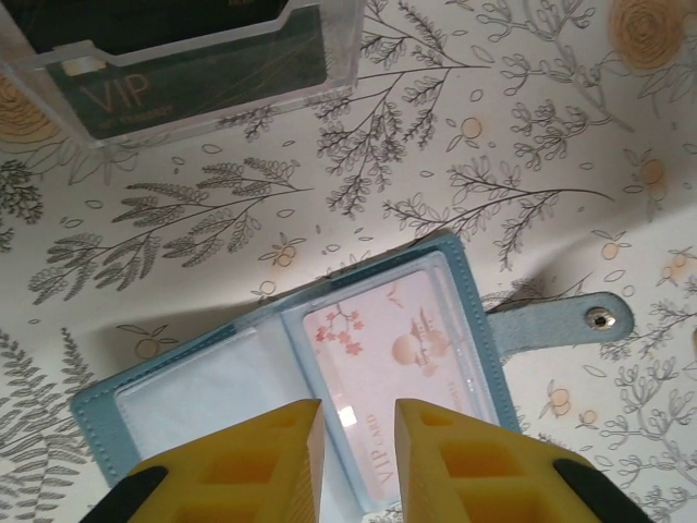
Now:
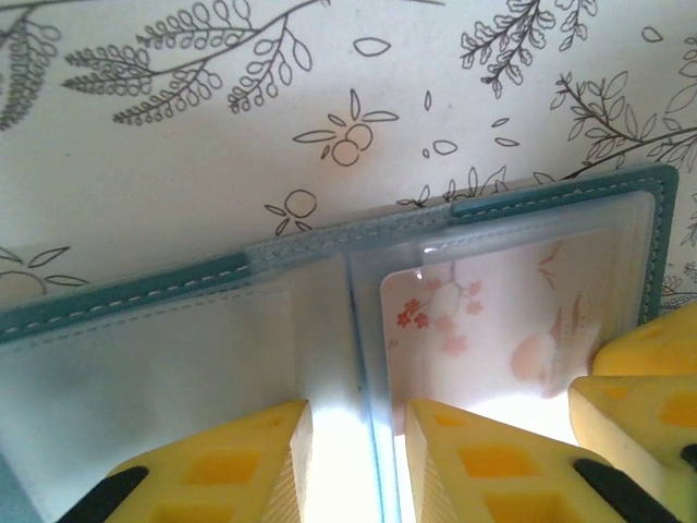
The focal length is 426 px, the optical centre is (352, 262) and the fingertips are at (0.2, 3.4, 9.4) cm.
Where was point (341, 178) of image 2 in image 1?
[284, 272]
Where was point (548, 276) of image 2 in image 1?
[396, 301]
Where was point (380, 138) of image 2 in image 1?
[299, 250]
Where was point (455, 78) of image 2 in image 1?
[329, 217]
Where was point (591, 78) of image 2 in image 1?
[402, 199]
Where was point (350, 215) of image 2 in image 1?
[292, 289]
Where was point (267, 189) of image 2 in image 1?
[250, 284]
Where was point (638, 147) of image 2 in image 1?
[444, 225]
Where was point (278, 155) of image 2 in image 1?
[252, 268]
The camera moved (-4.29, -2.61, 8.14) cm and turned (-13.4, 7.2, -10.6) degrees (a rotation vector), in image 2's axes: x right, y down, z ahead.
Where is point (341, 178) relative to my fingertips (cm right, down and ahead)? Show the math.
In image 1: (284, 272)
Lens distortion: small
Corrected for the turn = (284, 272) rotated by (13.4, -7.2, 10.6) degrees = (234, 152)
Parallax in x = 234 - 341 = -107 px
Pixels from centre = 234 - 352 = -118 px
Depth = (focal length * move right - pixels from centre * move ahead) / parallax = (426 * (-4.29) - (-118) * 8.14) / (-107) = (-1827.54 - (-960.52)) / (-107) = -867.02 / (-107) = 8.1 cm
Right of the camera = (x - centre x) * depth / focal length = (341 - 352) * 8.1 / 426 = -0.2 cm
Down from the camera = (y - centre y) * depth / focal length = (178 - 262) * 8.1 / 426 = -1.6 cm
From the fingertips = (right, down, depth) - fingertips = (-0.2, -1.6, 8.1) - (0.2, 3.4, 9.4) = (-0.4, -5.0, -1.3) cm
Between the fingers? no
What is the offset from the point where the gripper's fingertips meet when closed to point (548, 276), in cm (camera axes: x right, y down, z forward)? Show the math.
In image 1: (396, 301)
Lens distortion: small
Corrected for the turn = (396, 301) rotated by (13.4, -7.2, 10.6) degrees = (344, 204)
Parallax in x = 344 - 548 = -204 px
Pixels from centre = 344 - 352 = -8 px
Depth = (focal length * move right - pixels from centre * move ahead) / parallax = (426 * (-4.29) - (-8) * 8.14) / (-204) = (-1827.54 - (-65.12)) / (-204) = -1762.42 / (-204) = 8.6 cm
Right of the camera = (x - centre x) * depth / focal length = (548 - 352) * 8.6 / 426 = 4.0 cm
Down from the camera = (y - centre y) * depth / focal length = (276 - 262) * 8.6 / 426 = 0.3 cm
From the fingertips = (right, down, depth) - fingertips = (4.0, 0.3, 8.6) - (0.2, 3.4, 9.4) = (3.8, -3.1, -0.8) cm
Between the fingers? no
